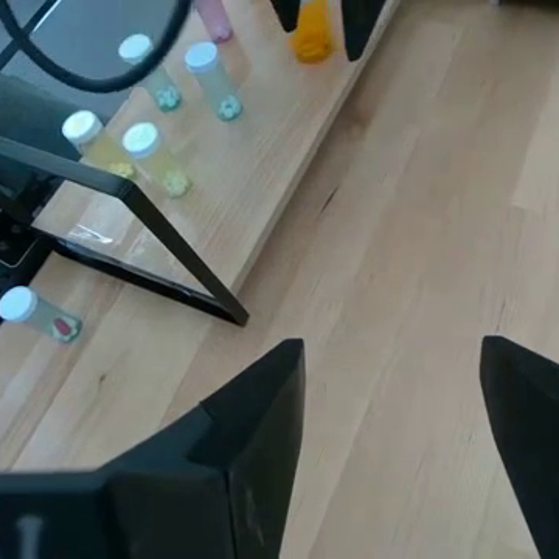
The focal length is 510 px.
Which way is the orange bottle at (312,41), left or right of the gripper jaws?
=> I'm going with left.
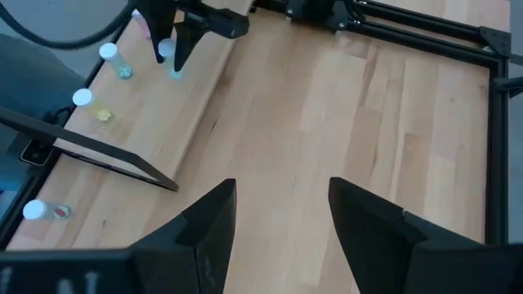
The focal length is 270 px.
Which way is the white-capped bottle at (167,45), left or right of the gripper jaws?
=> I'm going with left.
